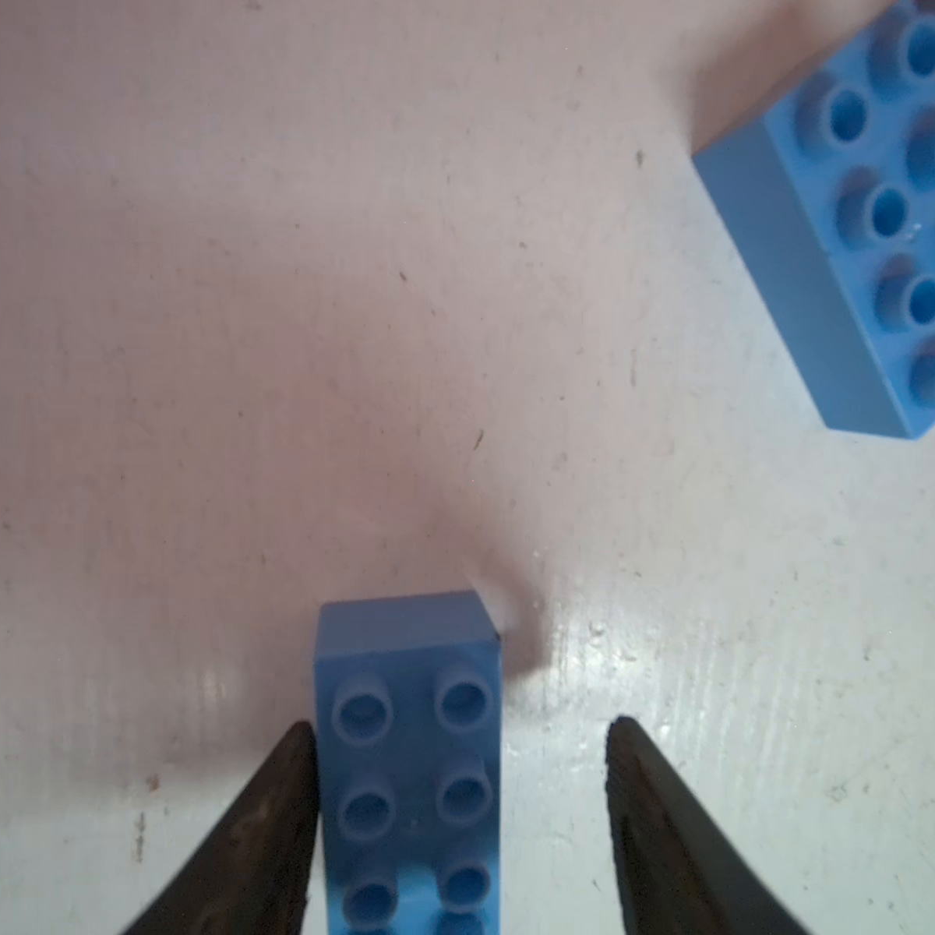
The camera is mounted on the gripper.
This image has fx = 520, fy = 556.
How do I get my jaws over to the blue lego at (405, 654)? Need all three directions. 0.008 m left, 0.024 m up and 0.000 m back.
